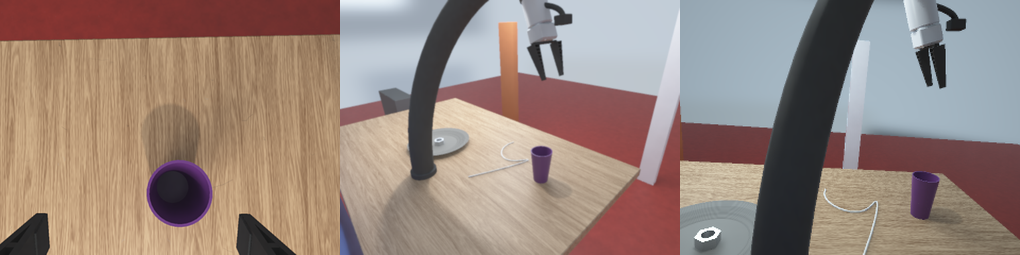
Q1. Compute the depth of the spot at (304,6) in camera coordinates. Measure in cm.
A1. 142cm

Q2. Compute the depth of the cup @ (179,193) in camera coordinates. Measure in cm.
A2. 47cm

Q3. Compute the depth of the spot at (20,168) in camera coordinates. Measure in cm.
A3. 46cm

